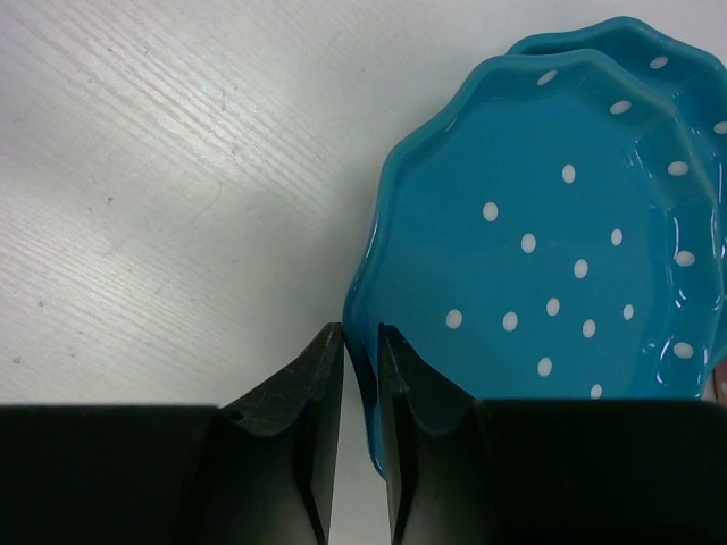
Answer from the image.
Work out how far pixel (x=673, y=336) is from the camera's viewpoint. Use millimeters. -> 211 mm.
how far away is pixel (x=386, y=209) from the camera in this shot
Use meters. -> 0.150 m.
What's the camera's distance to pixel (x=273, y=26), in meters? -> 0.180 m.
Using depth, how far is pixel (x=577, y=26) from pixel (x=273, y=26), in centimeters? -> 14.3 cm.
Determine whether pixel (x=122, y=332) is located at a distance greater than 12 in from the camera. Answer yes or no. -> No.
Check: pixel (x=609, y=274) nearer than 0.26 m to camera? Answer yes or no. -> Yes.
